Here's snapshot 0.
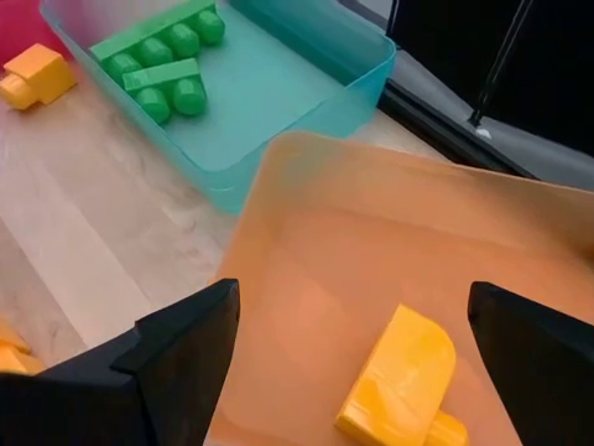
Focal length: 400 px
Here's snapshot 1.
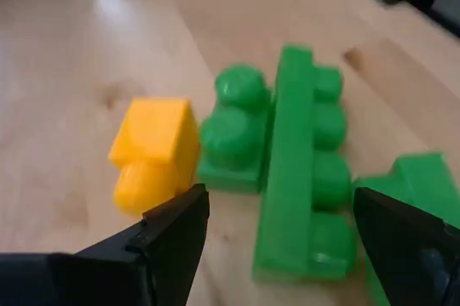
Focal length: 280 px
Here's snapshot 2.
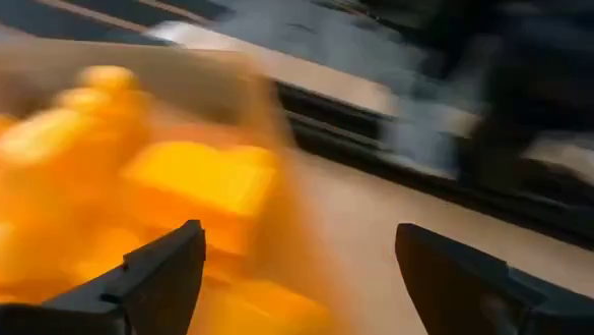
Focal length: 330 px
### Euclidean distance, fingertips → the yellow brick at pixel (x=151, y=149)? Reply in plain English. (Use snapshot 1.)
6.4 centimeters in a straight line.

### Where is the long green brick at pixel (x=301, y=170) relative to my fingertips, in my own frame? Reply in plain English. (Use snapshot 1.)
Estimate: 0.8 centimeters to the right, 1.0 centimeters up and 1.1 centimeters forward.

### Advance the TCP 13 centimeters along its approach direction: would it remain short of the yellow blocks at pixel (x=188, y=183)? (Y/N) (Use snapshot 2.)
N

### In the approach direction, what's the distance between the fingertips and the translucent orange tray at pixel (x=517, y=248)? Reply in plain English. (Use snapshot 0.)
That'd be 17.4 centimeters.

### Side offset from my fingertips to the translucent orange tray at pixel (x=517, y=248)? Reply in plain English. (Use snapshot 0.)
Roughly 13.4 centimeters to the right.

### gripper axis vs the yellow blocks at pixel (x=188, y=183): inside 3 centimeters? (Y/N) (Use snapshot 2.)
N

